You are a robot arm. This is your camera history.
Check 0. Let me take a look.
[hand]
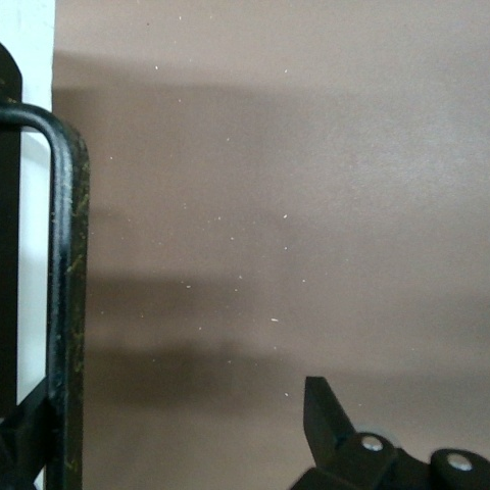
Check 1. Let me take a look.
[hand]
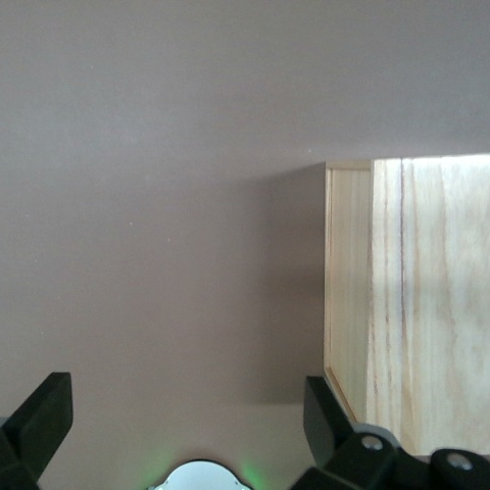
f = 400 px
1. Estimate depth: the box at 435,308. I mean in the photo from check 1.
42.3 cm
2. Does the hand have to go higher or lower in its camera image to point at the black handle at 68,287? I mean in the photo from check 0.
Up
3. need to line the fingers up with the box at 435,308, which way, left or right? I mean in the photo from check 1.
Right
